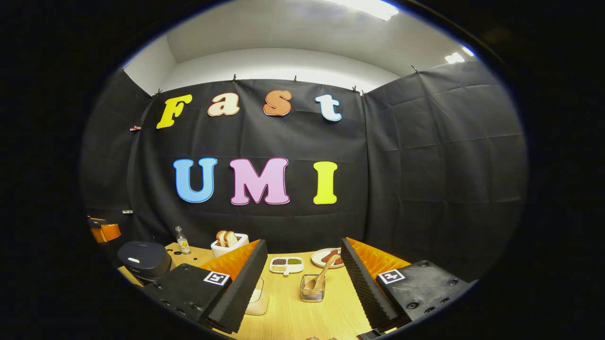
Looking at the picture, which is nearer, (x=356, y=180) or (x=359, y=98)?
(x=356, y=180)

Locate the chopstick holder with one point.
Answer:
(312, 289)

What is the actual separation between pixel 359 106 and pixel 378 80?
34.88 inches

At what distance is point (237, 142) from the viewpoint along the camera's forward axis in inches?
35.56

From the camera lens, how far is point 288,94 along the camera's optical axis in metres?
1.05

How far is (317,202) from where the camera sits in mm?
977

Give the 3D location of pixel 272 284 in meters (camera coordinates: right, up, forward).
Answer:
(-0.122, -0.502, 0.439)

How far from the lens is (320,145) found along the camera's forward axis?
105.4cm

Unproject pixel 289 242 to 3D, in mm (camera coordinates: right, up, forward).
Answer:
(-87, -509, 883)

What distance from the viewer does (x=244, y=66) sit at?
100.8 cm

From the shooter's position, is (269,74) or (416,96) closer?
(416,96)

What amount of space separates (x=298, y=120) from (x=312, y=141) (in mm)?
216

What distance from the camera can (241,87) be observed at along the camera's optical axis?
0.95 metres

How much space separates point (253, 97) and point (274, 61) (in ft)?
2.27

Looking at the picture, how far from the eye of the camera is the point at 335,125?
3.739ft

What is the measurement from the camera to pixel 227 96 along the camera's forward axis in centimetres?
90.9

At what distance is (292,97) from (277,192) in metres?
0.84
